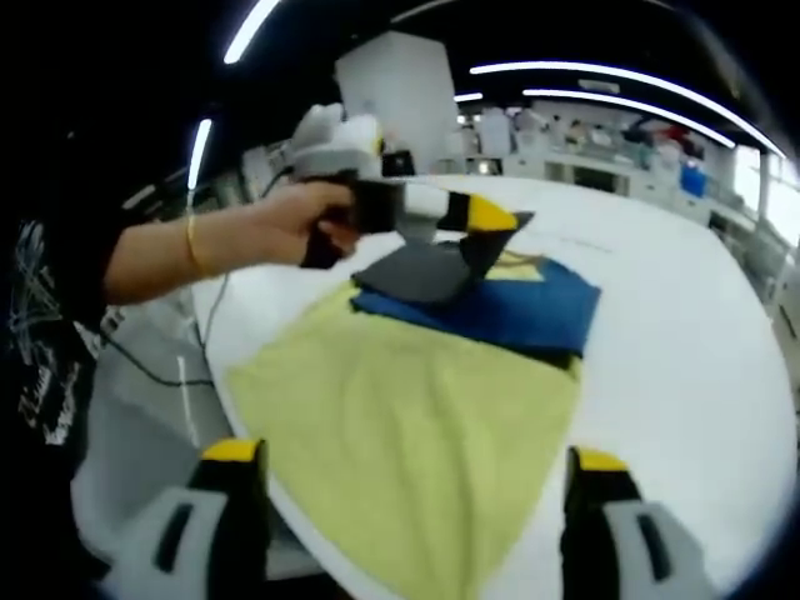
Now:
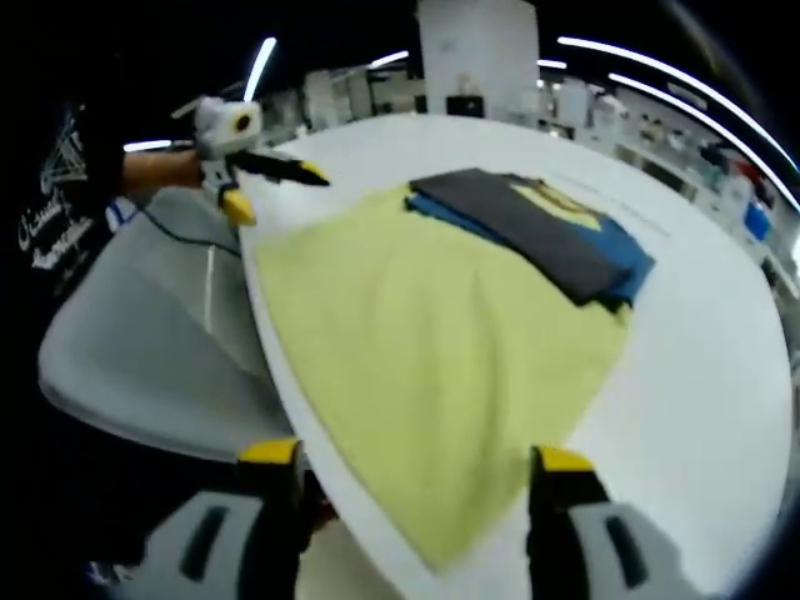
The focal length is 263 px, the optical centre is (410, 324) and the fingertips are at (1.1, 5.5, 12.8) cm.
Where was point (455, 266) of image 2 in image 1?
[409, 365]
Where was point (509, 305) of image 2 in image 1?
[464, 393]
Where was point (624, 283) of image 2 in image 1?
[572, 330]
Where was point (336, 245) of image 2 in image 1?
[297, 362]
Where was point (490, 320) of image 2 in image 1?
[449, 413]
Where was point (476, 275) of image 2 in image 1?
[430, 369]
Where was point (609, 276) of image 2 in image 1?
[556, 330]
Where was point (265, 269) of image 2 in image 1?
[238, 396]
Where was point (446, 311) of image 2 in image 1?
[408, 415]
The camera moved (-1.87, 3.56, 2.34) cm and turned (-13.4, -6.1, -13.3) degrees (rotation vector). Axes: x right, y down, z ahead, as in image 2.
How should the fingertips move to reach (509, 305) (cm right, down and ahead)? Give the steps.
In image 1: (464, 393)
Lens distortion: too large to triangulate
Depth ≈ 19.5 cm
Right of the camera ≈ 7.7 cm
Down from the camera ≈ -1.4 cm
Offset = (right, down, depth) − fingertips = (7.7, -1.4, 19.5) − (1.1, 5.5, 12.8) = (6.6, -6.9, 6.7) cm
Between the fingers? no
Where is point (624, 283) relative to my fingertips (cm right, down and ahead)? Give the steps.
In image 1: (572, 330)
Lens distortion: too large to triangulate
Depth ≈ 18.9 cm
Right of the camera ≈ 20.6 cm
Down from the camera ≈ -4.0 cm
Offset = (right, down, depth) − fingertips = (20.6, -4.0, 18.9) − (1.1, 5.5, 12.8) = (19.5, -9.5, 6.1) cm
Between the fingers? no
